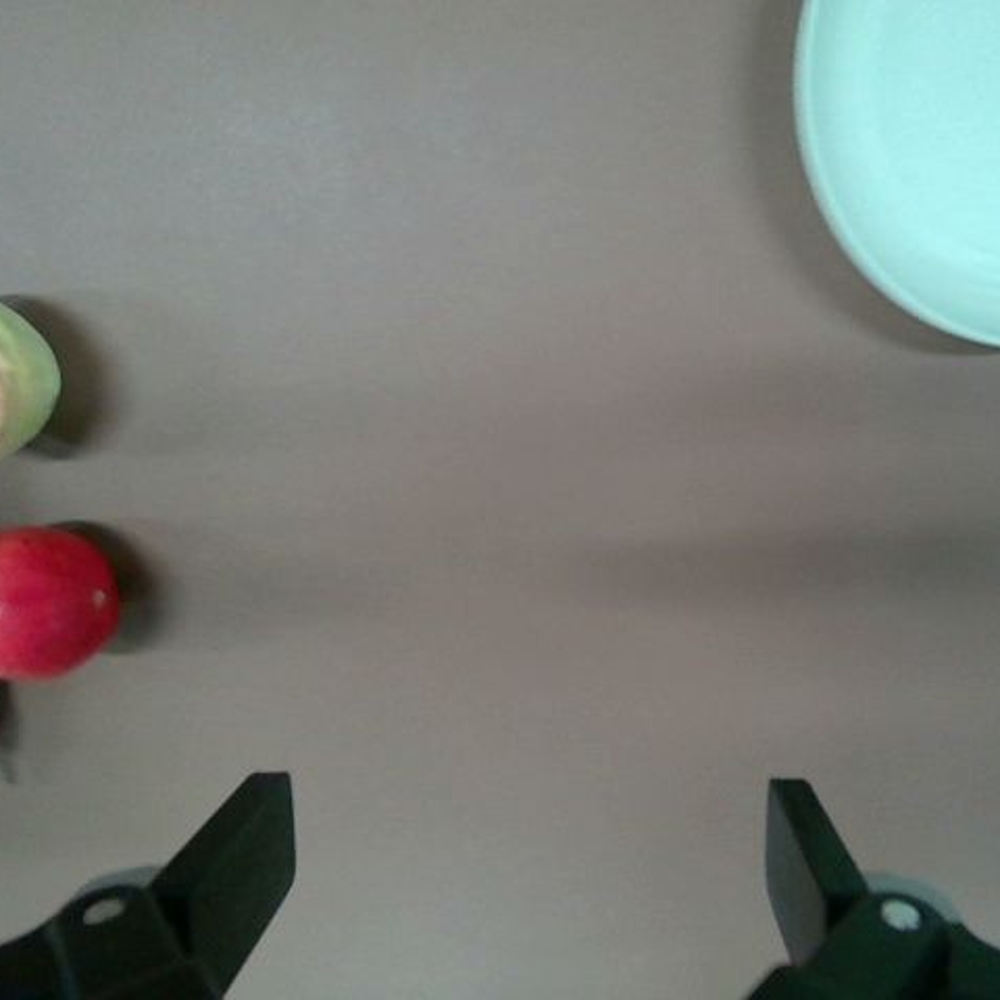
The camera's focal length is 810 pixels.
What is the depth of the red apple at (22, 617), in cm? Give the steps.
Physical size ≈ 7.4 cm
Endpoints: (9, 529), (32, 677)
Size in the image = √((32 − 9)² + (677 − 529)²) = 150 px
Distance from the camera = focal length × physical size ÷ size in the image = 810 × 7.4 ÷ 150 = 40.0 cm
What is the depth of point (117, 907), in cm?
10.7
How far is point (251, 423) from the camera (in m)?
0.408
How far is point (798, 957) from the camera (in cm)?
12.5
